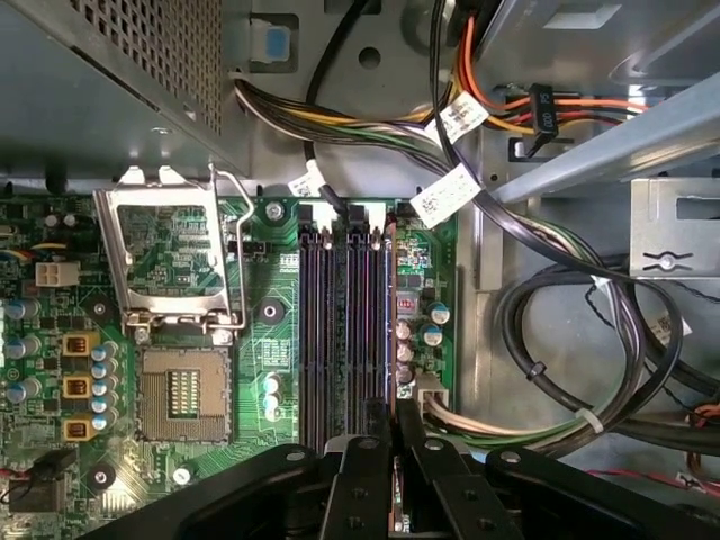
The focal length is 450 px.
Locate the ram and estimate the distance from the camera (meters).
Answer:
(390, 316), 0.186 meters

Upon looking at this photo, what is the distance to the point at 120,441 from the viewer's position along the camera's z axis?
195mm

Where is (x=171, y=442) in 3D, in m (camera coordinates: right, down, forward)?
(-0.084, 0.074, 0.196)

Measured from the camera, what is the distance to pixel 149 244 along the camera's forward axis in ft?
0.632

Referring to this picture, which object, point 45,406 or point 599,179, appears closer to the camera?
point 599,179

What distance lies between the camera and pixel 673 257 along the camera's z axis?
0.151 m

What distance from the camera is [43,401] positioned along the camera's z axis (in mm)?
194

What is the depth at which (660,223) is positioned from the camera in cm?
15.0

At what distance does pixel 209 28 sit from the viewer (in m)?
0.147

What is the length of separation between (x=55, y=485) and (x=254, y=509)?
0.527ft

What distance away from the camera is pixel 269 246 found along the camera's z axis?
0.192 meters

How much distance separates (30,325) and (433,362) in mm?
178

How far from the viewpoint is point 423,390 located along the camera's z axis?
17.7cm

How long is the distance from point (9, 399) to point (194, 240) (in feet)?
0.331

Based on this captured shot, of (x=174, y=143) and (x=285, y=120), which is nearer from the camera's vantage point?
(x=174, y=143)

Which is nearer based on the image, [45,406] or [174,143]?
[174,143]

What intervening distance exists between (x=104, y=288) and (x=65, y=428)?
6.1 cm

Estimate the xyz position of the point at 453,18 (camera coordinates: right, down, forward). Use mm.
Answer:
(31, -86, 148)

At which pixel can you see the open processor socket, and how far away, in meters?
[186,394], 0.194 meters
